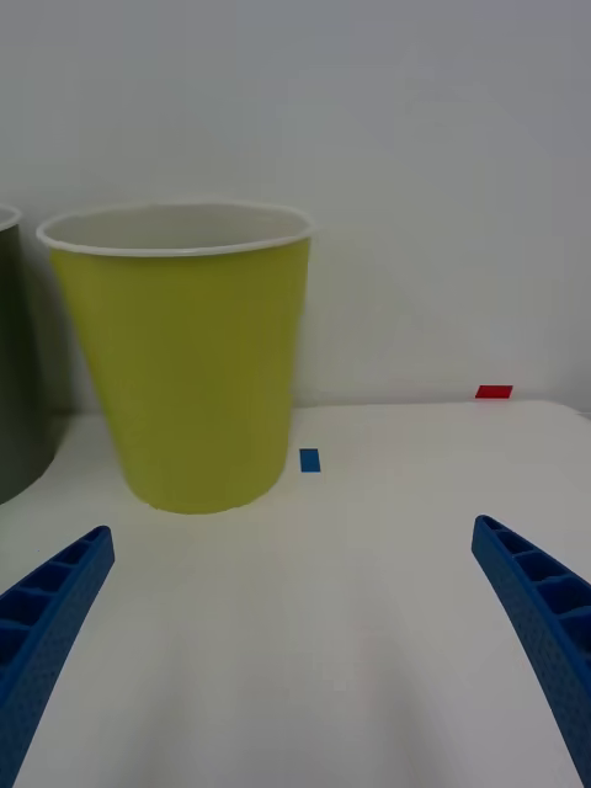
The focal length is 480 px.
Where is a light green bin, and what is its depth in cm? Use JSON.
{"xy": [185, 368], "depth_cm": 33.7}
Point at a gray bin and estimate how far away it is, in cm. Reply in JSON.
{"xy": [19, 368], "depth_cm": 40.0}
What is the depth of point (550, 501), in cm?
44.2
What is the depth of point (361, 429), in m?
0.54
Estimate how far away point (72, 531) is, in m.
0.40
